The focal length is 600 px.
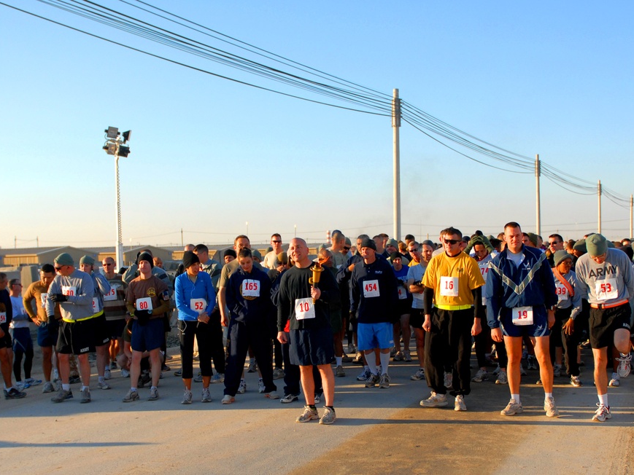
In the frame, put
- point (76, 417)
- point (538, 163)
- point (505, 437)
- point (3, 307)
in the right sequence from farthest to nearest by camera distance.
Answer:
1. point (538, 163)
2. point (3, 307)
3. point (76, 417)
4. point (505, 437)

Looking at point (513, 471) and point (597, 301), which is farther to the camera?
point (597, 301)

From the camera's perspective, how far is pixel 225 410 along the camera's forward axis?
7691 mm

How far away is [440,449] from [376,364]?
10.5 ft

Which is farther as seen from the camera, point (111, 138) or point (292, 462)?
point (111, 138)

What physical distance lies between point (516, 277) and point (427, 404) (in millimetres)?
1882

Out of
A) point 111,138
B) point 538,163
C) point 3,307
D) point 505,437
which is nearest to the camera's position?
point 505,437

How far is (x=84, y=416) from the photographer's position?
766cm

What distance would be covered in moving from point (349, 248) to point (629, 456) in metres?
7.30

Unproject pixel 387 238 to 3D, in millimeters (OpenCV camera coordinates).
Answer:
(1447, 24, 12293)

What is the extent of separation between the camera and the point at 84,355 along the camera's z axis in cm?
856

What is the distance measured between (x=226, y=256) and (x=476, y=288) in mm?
4584

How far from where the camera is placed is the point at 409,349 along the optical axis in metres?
11.8

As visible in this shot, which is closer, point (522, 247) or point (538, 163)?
point (522, 247)

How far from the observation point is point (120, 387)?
962 centimetres

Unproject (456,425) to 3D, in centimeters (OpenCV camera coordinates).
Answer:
(151, 205, 653)

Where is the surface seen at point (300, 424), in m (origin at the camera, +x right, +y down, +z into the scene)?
(-0.19, 2.13, 6.84)

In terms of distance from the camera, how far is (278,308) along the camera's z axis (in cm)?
737

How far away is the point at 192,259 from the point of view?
28.3ft

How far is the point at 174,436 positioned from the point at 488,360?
5919 millimetres

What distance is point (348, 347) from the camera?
41.0ft

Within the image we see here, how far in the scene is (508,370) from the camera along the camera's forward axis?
6.86 meters

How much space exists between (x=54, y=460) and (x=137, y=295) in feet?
10.2
